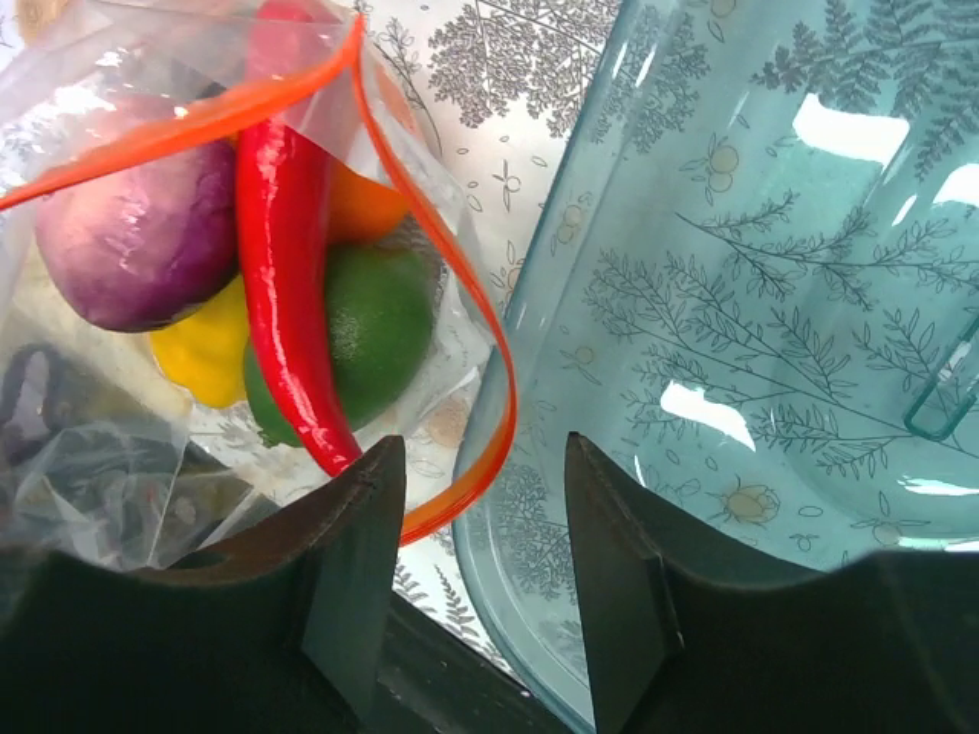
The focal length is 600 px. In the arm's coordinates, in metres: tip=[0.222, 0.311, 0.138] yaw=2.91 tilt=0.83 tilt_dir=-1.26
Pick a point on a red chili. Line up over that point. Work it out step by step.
Red chili: at (283, 168)
Spot straight below the gripper: (630, 373)
Error right in the picture ≈ -0.073 m
Error up in the picture ≈ 0.073 m
Picture right, in the arm's axes = (cos(yaw), sin(yaw)) = (cos(2.91), sin(2.91)) = (-0.973, 0.230)
Picture up, in the arm's axes = (-sin(yaw), cos(yaw)) = (-0.230, -0.973)
Move = error right * picture right + error up * picture up = -0.073 * (-0.973, 0.230) + 0.073 * (-0.230, -0.973) = (0.054, -0.088) m
New position = tip + move = (0.222, 0.311) + (0.054, -0.088) = (0.276, 0.223) m
Distance to move = sqrt(0.054^2 + (-0.088)^2) = 0.103 m
Already lined up (within 0.02 m)? 0.103 >= 0.02, so no
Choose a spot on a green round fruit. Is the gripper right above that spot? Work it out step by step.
Green round fruit: at (378, 289)
Spot straight below the gripper: (630, 373)
Error right in the picture ≈ -0.072 m
Error up in the picture ≈ 0.036 m
Picture right, in the arm's axes = (cos(yaw), sin(yaw)) = (cos(2.91), sin(2.91)) = (-0.973, 0.230)
Picture up, in the arm's axes = (-sin(yaw), cos(yaw)) = (-0.230, -0.973)
Move = error right * picture right + error up * picture up = -0.072 * (-0.973, 0.230) + 0.036 * (-0.230, -0.973) = (0.062, -0.052) m
New position = tip + move = (0.222, 0.311) + (0.062, -0.052) = (0.284, 0.259) m
Distance to move = sqrt(0.062^2 + (-0.052)^2) = 0.081 m
Lined up (within 0.02 m)? 0.081 >= 0.02, so no
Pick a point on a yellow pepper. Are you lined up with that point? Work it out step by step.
Yellow pepper: at (199, 352)
Spot straight below the gripper: (630, 373)
Error right in the picture ≈ -0.160 m
Error up in the picture ≈ 0.008 m
Picture right, in the arm's axes = (cos(yaw), sin(yaw)) = (cos(2.91), sin(2.91)) = (-0.973, 0.230)
Picture up, in the arm's axes = (-sin(yaw), cos(yaw)) = (-0.230, -0.973)
Move = error right * picture right + error up * picture up = -0.160 * (-0.973, 0.230) + 0.008 * (-0.230, -0.973) = (0.154, -0.045) m
New position = tip + move = (0.222, 0.311) + (0.154, -0.045) = (0.376, 0.266) m
Distance to move = sqrt(0.154^2 + (-0.045)^2) = 0.160 m
Lined up (within 0.02 m)? 0.160 >= 0.02, so no
